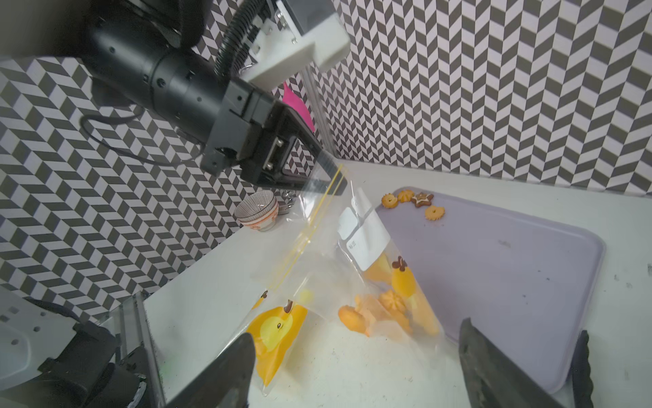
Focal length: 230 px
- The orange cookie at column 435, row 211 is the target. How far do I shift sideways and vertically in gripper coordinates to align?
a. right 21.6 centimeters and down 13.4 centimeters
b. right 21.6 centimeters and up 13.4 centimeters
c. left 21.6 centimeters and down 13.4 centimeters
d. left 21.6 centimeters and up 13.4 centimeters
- a
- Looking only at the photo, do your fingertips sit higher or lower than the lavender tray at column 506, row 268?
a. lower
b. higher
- a
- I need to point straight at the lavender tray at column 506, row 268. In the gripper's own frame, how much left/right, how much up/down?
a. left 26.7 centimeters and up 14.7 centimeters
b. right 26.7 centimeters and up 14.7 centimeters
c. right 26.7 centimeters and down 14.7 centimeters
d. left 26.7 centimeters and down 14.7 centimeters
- c
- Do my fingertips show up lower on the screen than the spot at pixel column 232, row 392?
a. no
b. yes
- a
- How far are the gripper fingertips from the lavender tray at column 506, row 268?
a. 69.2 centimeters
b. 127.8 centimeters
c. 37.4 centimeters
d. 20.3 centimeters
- c
